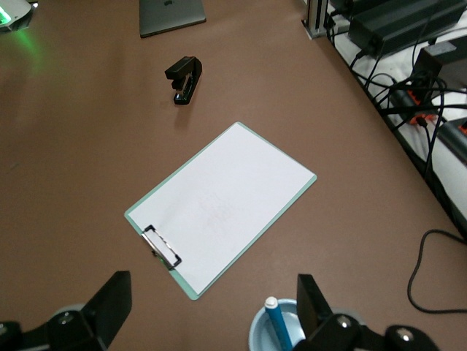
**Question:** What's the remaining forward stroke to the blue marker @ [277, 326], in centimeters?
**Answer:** 14.9 cm

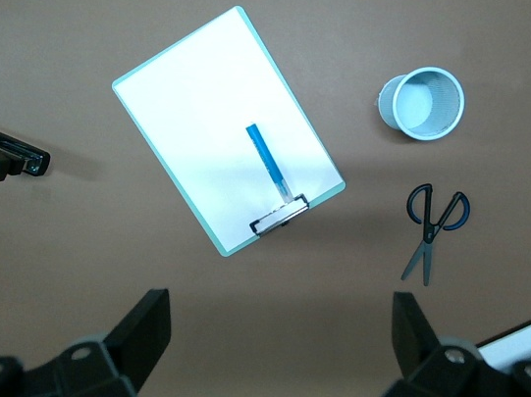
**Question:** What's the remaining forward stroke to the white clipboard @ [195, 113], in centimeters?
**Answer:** 40.7 cm

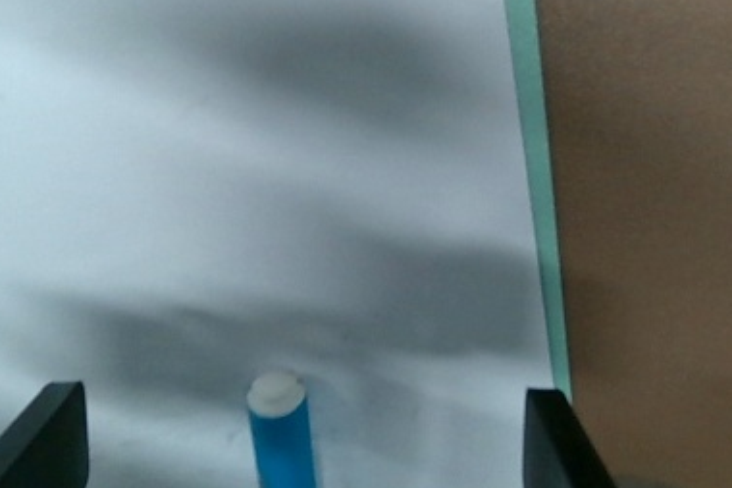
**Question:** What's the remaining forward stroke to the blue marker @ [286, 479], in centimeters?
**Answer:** 2.3 cm

